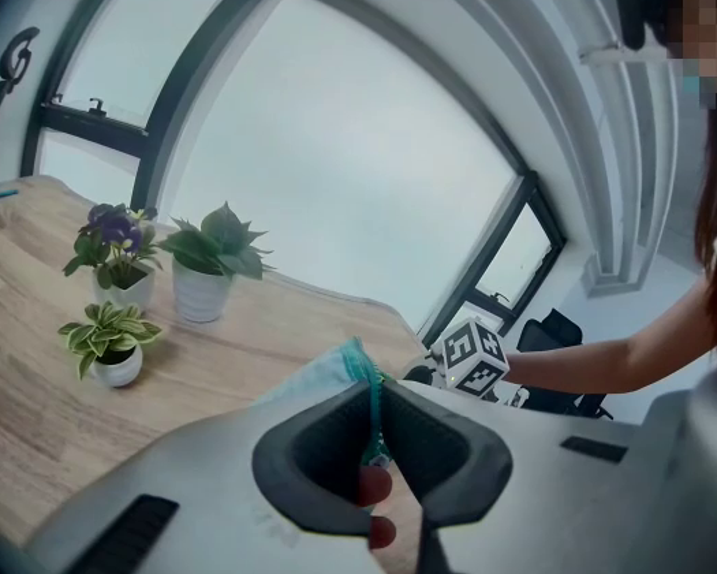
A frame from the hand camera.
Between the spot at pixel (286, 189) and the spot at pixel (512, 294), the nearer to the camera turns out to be the spot at pixel (286, 189).
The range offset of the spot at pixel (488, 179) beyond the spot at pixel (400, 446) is 89.5 centimetres.
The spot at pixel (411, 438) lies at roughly 7.7 centimetres from the camera.
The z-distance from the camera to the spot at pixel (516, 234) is 118.7 centimetres.
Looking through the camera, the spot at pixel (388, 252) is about 105.0 centimetres away.
